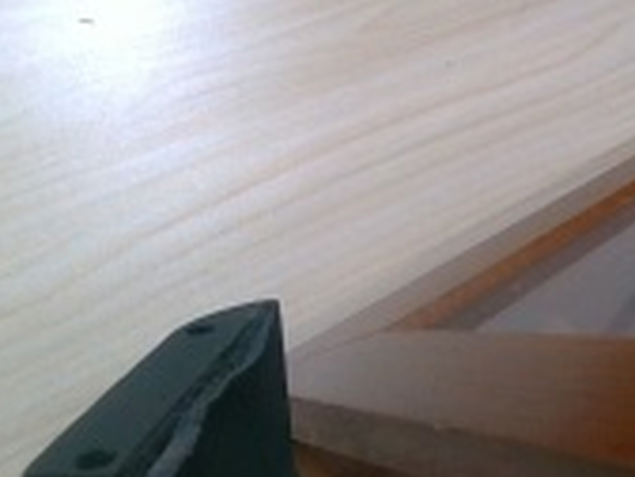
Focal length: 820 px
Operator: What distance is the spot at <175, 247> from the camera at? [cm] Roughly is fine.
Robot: 26 centimeters.
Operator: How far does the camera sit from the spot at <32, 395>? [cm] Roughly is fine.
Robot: 22 centimeters.
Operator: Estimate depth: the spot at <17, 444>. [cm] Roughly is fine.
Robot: 21 centimeters.
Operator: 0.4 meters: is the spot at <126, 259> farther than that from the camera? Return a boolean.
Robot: False
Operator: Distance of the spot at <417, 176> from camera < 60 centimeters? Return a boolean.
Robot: True
